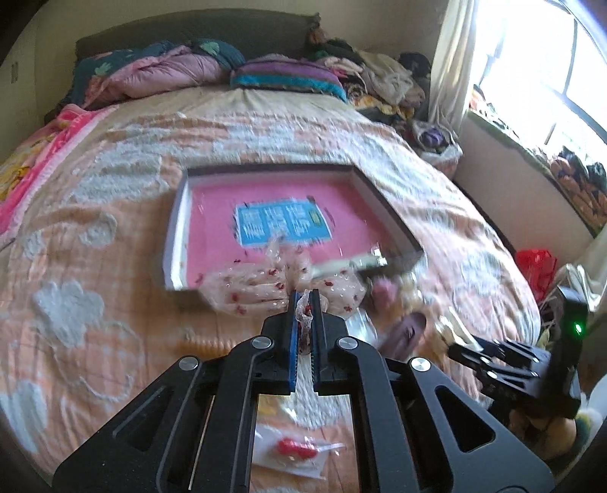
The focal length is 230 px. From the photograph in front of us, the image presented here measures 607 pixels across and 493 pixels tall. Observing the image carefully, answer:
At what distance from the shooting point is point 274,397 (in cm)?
17.1

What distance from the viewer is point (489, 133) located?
3.804 feet

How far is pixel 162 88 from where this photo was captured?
2.730 feet

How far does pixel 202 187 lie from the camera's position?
0.347m

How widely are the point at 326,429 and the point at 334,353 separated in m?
0.156

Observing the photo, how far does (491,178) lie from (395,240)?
1624mm

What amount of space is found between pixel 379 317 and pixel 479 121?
1857 mm

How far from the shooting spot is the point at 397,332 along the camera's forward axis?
21.5 cm

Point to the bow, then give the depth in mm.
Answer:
(281, 283), 144 mm

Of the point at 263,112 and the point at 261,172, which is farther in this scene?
the point at 263,112

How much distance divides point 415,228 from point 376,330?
0.209 metres

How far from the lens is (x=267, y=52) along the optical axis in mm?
1403

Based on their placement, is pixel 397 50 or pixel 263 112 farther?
pixel 397 50

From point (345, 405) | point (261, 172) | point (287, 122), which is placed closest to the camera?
point (345, 405)

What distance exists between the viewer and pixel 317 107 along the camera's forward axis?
0.850m

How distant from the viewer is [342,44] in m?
1.413

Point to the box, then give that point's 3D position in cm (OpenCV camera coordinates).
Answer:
(395, 224), at (13.7, -2.6, 32.8)

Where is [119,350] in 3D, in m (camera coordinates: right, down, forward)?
(-0.181, 0.108, 0.157)

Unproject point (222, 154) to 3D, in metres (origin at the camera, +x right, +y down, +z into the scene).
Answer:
(-0.163, -0.177, 0.432)
